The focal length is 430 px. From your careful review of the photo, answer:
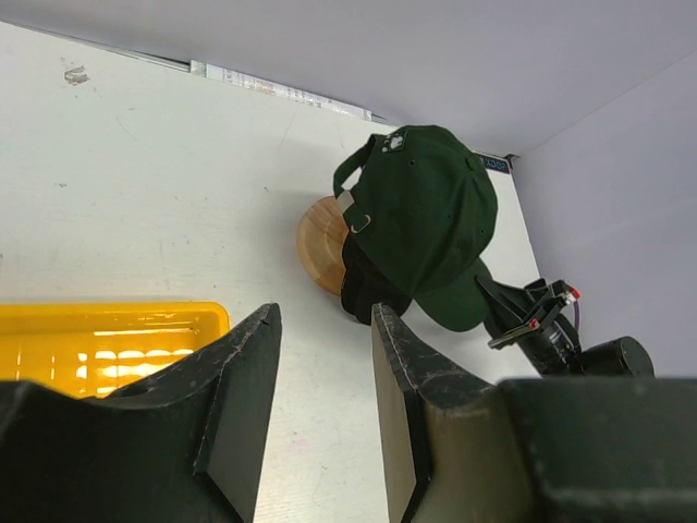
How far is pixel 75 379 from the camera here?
0.420 meters

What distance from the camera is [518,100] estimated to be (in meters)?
0.810

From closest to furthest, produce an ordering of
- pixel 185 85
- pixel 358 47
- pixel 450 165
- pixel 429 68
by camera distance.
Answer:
1. pixel 450 165
2. pixel 185 85
3. pixel 358 47
4. pixel 429 68

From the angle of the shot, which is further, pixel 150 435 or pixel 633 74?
pixel 633 74

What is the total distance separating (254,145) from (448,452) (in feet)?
2.039

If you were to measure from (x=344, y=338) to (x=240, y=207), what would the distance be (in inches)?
9.02

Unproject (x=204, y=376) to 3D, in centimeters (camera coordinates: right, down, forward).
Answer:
(-2.6, 2.1, 8.3)

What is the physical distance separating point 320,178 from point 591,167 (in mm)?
578

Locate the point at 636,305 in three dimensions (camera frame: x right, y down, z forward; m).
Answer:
(0.543, 0.073, 0.776)

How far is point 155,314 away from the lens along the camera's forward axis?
428 millimetres

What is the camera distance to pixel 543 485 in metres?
0.030

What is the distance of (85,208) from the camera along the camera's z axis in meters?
0.478

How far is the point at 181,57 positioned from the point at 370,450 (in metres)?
0.612

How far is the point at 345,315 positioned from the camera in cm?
60.8

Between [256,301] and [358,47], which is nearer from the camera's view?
[256,301]

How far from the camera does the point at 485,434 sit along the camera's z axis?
0.041m

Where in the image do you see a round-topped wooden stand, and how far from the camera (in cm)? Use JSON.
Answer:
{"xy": [320, 241], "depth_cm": 60.0}

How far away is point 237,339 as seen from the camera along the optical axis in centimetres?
10.6
